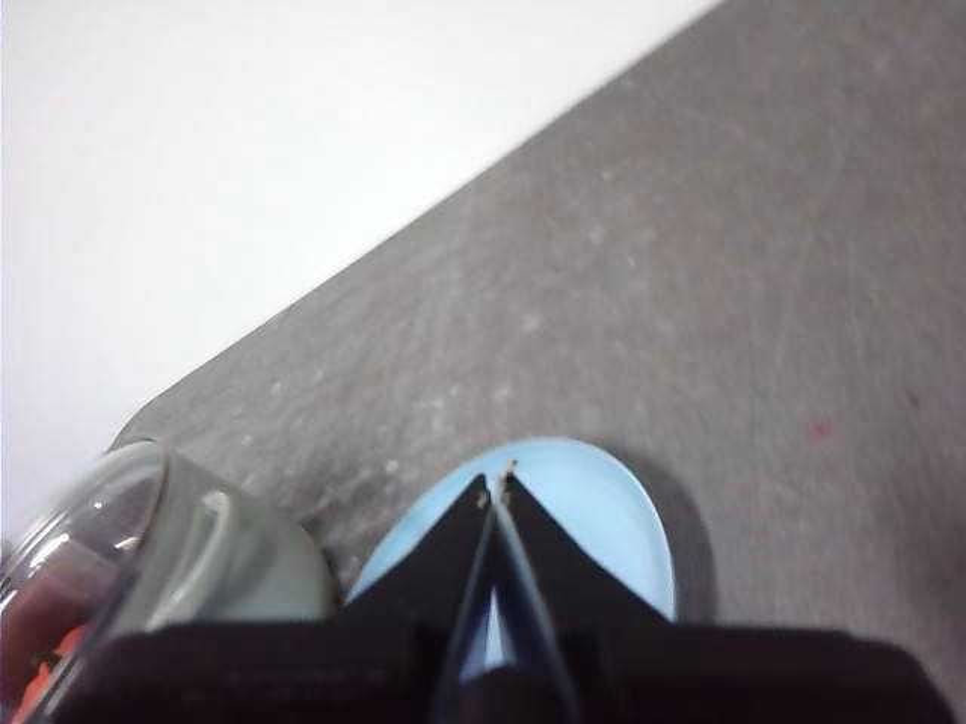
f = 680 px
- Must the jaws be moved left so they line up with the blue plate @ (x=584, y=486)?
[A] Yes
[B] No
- B
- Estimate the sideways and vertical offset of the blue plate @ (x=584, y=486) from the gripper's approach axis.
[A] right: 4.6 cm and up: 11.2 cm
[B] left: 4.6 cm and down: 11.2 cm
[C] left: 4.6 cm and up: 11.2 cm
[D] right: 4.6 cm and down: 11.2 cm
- D
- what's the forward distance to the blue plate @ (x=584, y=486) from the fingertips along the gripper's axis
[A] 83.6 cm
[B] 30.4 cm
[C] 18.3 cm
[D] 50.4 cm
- C
